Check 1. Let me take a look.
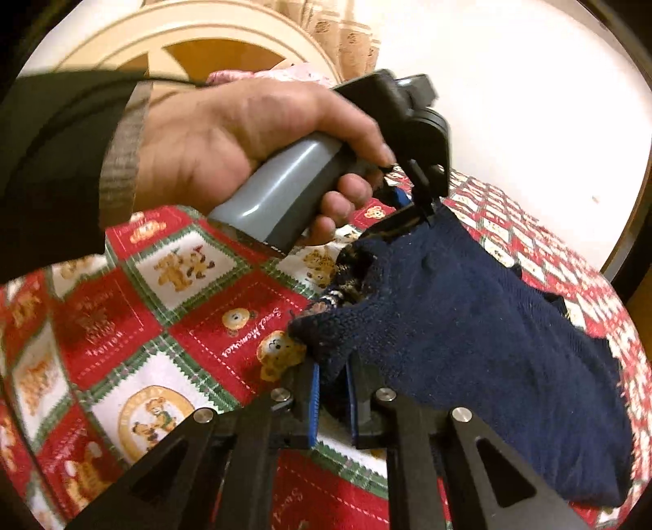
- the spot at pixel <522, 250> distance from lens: 446 mm
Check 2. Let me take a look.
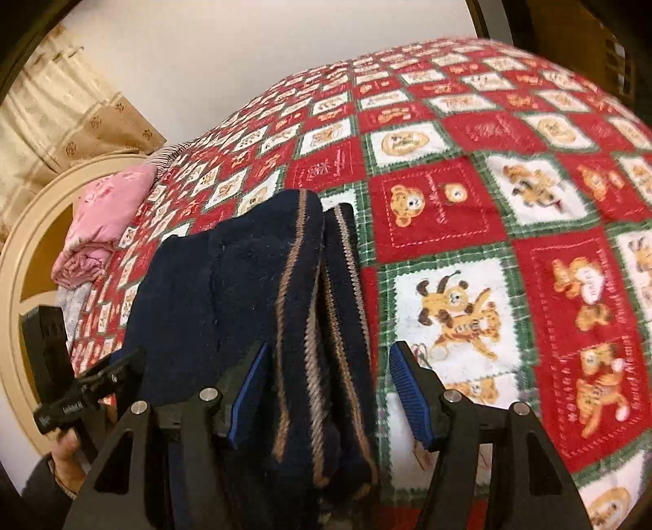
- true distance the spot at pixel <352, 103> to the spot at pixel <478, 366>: 430 mm
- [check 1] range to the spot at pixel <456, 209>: 495 mm
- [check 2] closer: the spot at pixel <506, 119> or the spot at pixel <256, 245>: the spot at pixel <256, 245>
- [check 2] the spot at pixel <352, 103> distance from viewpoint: 354 mm
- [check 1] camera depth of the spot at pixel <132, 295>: 152 mm
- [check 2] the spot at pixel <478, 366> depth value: 111 mm
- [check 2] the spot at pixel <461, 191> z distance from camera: 166 mm
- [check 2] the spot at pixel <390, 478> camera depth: 97 mm
